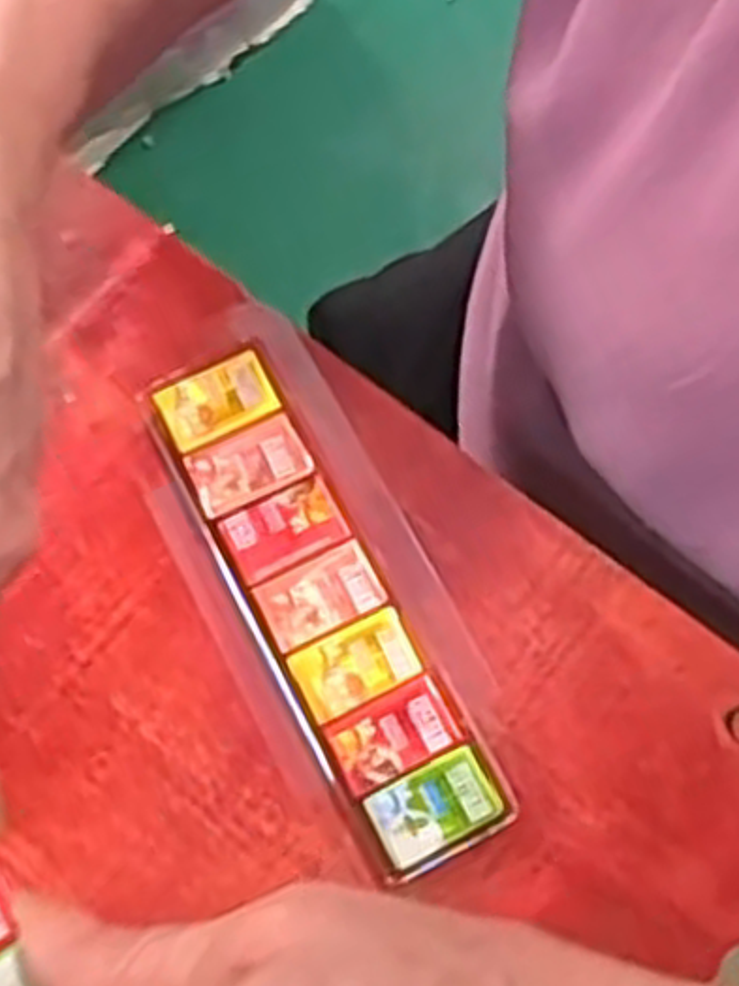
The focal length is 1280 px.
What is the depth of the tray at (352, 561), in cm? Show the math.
Opposite edges: (204, 361), (455, 857)
True size ≈ 12.1 cm
Size in the image = √((455 - 204)² + (857 - 361)²) = 556 px
Depth = focal length × true size / size in the image = 1280 × 12.1 / 556 = 27.9 cm
